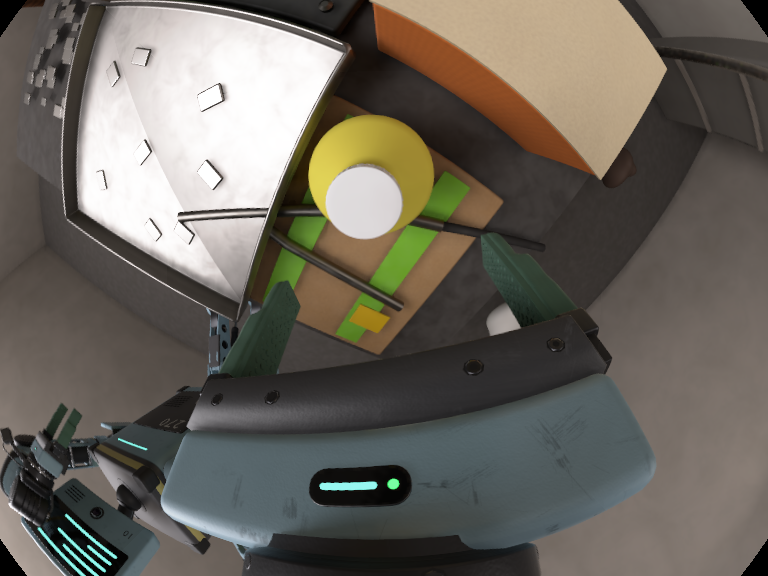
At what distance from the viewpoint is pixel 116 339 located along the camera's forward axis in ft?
4.595

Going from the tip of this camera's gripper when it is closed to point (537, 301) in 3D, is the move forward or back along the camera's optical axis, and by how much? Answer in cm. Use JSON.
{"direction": "back", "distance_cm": 6.6}

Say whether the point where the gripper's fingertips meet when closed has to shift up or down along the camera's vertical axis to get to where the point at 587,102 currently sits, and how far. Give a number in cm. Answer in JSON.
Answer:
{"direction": "up", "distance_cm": 20.7}

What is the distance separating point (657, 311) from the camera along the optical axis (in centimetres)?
105.5

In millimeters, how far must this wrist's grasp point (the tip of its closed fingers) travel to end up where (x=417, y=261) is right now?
430

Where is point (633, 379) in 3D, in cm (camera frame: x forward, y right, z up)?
(105.8, 142.4, -52.2)

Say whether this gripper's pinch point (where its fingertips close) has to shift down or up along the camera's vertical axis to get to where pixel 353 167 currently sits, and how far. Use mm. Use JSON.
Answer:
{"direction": "up", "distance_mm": 89}

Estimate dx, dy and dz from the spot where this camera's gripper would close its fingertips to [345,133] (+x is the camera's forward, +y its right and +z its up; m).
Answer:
(0.118, -0.043, 0.162)

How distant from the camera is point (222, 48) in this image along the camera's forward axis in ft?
0.927

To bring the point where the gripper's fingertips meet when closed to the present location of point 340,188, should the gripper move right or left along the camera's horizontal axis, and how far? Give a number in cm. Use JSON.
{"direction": "left", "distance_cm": 3.7}

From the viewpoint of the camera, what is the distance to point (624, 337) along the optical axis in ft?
4.020

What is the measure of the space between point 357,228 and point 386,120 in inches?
5.71

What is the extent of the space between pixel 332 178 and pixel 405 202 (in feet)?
0.274

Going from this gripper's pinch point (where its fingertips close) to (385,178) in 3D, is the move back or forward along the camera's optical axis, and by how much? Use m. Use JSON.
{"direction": "forward", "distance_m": 0.061}

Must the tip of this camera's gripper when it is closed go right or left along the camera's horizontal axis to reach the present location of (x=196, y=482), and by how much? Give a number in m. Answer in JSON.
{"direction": "left", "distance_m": 0.044}

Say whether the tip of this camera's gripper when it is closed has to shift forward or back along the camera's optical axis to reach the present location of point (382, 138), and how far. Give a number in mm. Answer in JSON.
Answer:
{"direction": "forward", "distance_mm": 112}

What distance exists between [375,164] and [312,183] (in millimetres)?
103

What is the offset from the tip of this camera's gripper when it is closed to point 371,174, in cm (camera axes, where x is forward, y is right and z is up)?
(5.9, -1.1, 8.4)

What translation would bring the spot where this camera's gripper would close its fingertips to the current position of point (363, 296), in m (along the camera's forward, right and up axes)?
(0.464, -0.046, -0.028)

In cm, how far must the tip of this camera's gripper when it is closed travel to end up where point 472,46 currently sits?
25.2
